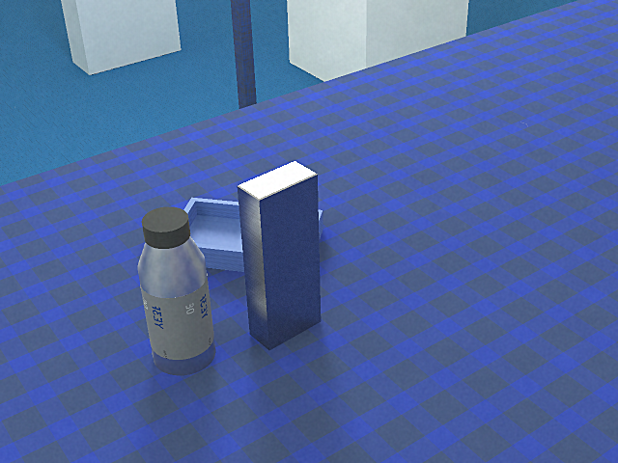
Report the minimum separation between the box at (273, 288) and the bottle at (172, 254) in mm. 27
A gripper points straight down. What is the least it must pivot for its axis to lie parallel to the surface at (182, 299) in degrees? 1
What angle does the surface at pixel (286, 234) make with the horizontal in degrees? 90
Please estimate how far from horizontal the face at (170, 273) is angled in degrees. 68
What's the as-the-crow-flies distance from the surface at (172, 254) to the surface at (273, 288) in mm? 79
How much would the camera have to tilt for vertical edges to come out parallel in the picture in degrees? 34
